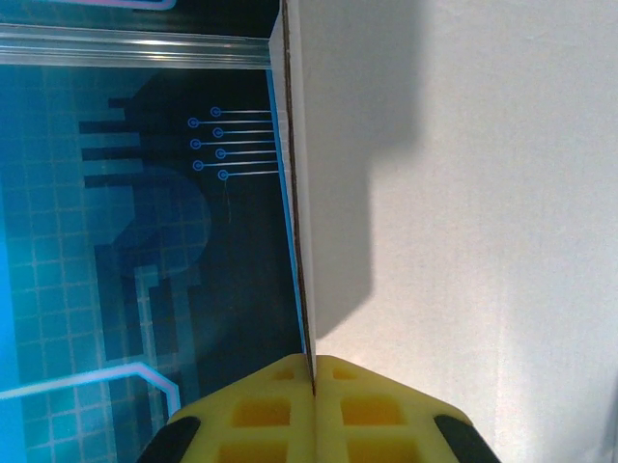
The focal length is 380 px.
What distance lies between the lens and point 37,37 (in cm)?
55.1

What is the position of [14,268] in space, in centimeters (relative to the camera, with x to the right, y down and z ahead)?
(-42.5, 4.8, 53.7)

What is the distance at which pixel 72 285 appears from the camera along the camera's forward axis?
556mm

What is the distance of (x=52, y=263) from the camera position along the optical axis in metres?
0.551

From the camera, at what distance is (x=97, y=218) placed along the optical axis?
1.884ft

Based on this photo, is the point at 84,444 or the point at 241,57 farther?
the point at 241,57

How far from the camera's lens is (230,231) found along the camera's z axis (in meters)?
0.632

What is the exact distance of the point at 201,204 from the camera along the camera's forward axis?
0.622m

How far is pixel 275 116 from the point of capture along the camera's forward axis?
2.212 ft

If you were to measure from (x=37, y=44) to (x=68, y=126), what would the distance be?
4.81 inches

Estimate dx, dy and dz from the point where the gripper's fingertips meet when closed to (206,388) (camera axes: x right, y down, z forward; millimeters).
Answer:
(-167, 209, 506)

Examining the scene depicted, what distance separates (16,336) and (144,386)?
19.0cm

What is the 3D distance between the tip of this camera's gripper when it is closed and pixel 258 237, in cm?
56.1

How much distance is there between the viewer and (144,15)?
1.828 feet

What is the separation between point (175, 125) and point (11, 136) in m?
0.231

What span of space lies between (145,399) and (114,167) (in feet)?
1.188

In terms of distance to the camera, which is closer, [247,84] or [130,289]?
[130,289]

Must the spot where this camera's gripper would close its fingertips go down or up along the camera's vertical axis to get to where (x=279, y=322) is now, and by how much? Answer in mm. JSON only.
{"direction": "down", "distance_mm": 114}

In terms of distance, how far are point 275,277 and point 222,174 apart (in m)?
0.197

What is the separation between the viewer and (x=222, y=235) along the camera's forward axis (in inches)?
24.72

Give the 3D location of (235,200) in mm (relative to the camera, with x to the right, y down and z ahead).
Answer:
(-127, -60, 639)

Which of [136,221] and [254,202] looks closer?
[136,221]

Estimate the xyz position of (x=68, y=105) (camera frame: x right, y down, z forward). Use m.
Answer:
(-0.373, -0.200, 0.576)

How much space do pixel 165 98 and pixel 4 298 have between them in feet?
1.251
